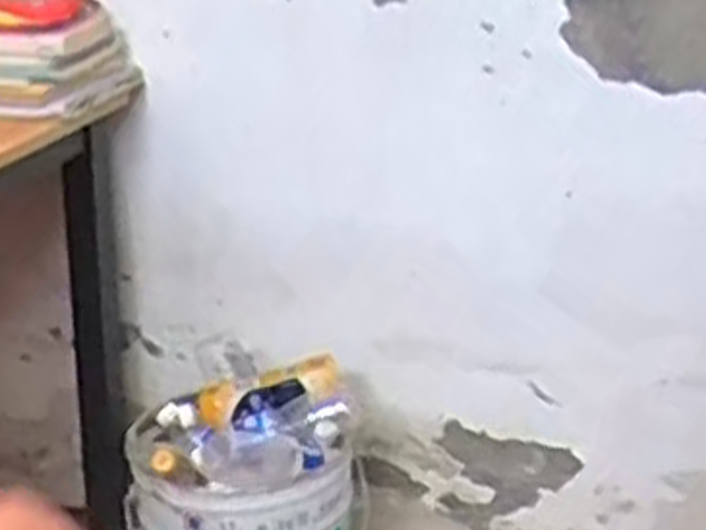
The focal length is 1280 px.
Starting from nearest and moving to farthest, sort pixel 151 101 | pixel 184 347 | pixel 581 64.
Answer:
pixel 581 64, pixel 151 101, pixel 184 347

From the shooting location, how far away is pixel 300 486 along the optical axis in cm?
158.3

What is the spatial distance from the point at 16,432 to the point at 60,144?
0.62 metres

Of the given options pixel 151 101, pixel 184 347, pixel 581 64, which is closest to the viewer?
pixel 581 64

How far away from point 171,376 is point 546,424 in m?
0.57

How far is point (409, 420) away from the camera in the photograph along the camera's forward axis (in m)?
1.93

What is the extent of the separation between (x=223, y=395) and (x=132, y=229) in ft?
1.12

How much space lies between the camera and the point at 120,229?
1.90 m

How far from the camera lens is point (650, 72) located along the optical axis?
5.077 feet

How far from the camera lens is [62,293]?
1.89m

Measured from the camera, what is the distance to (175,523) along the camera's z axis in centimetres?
158.2

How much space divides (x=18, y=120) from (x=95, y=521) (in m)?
0.66

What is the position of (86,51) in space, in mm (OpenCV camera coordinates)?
(-340, -272, 1634)

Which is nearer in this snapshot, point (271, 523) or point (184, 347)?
point (271, 523)

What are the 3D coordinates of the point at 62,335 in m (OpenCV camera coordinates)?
(-0.439, 0.107, 1.957)

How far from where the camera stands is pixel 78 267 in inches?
72.11

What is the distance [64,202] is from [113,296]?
202 mm

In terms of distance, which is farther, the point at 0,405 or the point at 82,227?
the point at 0,405

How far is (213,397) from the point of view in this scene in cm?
168.6

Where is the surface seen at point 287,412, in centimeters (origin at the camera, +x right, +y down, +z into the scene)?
(-8.5, 19.1, 166.3)

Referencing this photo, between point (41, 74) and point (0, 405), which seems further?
point (0, 405)

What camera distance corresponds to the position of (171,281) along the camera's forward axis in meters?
1.90

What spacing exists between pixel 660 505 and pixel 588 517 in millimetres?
107
